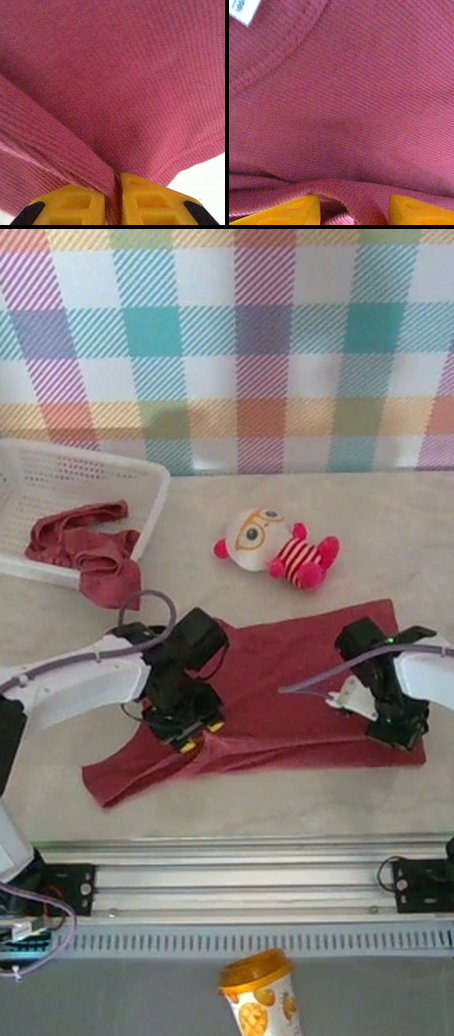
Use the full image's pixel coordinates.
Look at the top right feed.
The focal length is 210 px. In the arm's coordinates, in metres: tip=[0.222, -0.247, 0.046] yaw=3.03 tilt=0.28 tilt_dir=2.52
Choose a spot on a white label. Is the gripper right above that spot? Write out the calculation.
White label: at (239, 6)
Spot straight below the gripper: (354, 205)
Gap right in the image ≈ -0.031 m
Gap up in the image ≈ 0.075 m
Image right, in the arm's axes = (cos(yaw), sin(yaw)) = (cos(3.03), sin(3.03)) = (-0.994, 0.111)
Image up, in the arm's axes = (-sin(yaw), cos(yaw)) = (-0.111, -0.994)
Move = gap right · image right + gap up · image up = -0.031 · (-0.994, 0.111) + 0.075 · (-0.111, -0.994) = (0.022, -0.078) m
New position = tip + move = (0.222, -0.247) + (0.022, -0.078) = (0.244, -0.325) m
Length of the move = √(0.022² + (-0.078)²) = 0.081 m
Lined up (within 0.02 m)? 0.081 ≥ 0.02, so no
